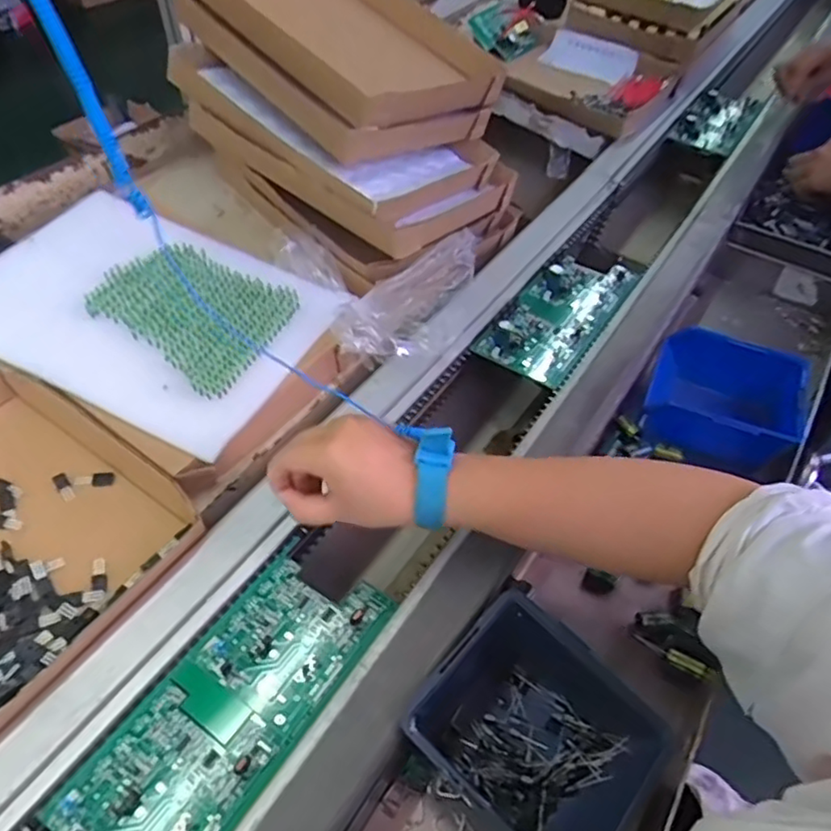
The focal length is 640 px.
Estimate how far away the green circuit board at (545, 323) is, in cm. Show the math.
Edges: (620, 259), (529, 379)
Actual size: about 15.6 cm
Size in pixels = sqrt((620 - 529)^2 + (379 - 259)^2) = 151 px
Distance = focal length * actual size / size in pixels = 640 * 15.6 / 151 = 66.1 cm
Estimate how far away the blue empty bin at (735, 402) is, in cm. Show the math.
Edges: (648, 384), (804, 430)
Actual size: about 15.3 cm
Size in pixels = sqrt((804 - 648)^2 + (430 - 384)^2) = 163 px
Distance = focal length * actual size / size in pixels = 640 * 15.3 / 163 = 60.1 cm
